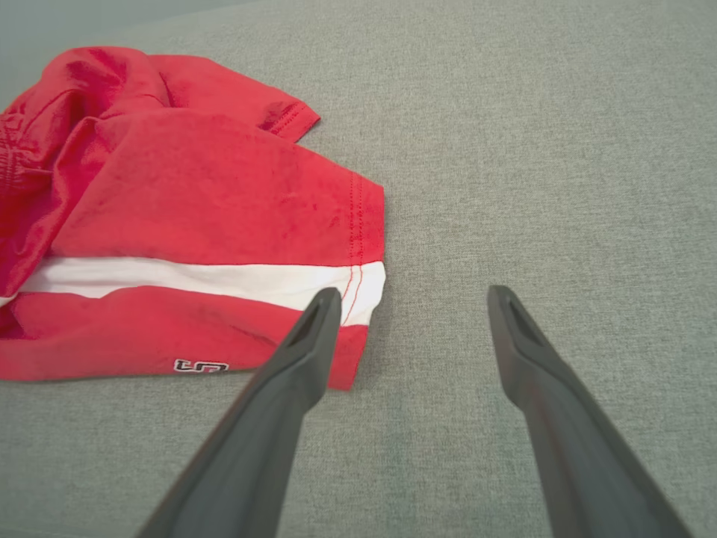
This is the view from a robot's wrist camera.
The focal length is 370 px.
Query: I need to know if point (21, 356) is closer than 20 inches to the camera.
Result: yes
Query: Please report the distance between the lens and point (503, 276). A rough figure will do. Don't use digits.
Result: seven inches
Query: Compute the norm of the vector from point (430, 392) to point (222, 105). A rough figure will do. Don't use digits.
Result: nine inches
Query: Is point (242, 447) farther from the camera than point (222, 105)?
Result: no
